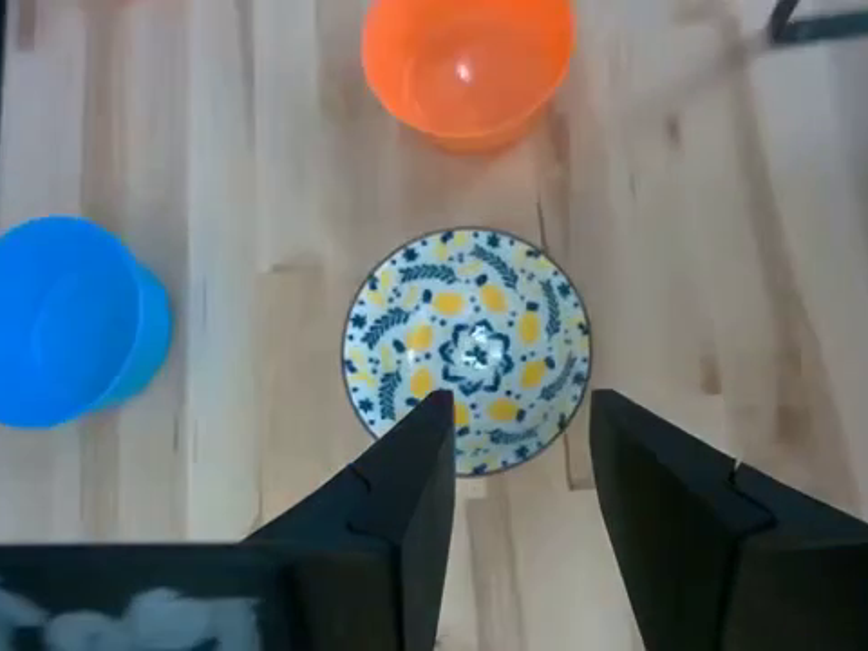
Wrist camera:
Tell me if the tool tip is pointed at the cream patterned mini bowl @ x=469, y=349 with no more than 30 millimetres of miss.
No
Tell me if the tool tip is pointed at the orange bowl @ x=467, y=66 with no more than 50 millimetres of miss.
No
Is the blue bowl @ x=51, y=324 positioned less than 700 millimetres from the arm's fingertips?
Yes
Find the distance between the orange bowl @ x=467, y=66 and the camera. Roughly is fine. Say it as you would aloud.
Three hundred sixty-two millimetres
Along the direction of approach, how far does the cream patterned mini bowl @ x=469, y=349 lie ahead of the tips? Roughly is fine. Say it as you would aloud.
Two hundred two millimetres
